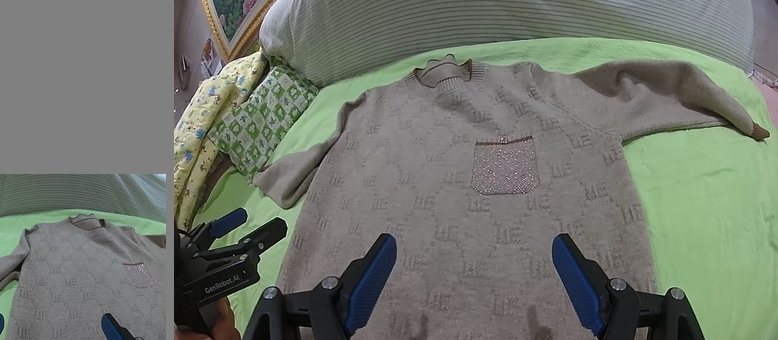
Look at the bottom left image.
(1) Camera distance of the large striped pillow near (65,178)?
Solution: It's 16 in away.
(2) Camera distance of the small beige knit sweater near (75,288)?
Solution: It's 11 in away.
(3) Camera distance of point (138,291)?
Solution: It's 12 in away.
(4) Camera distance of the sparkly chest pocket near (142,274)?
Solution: It's 13 in away.
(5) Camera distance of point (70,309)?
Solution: It's 10 in away.
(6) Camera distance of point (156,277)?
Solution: It's 13 in away.
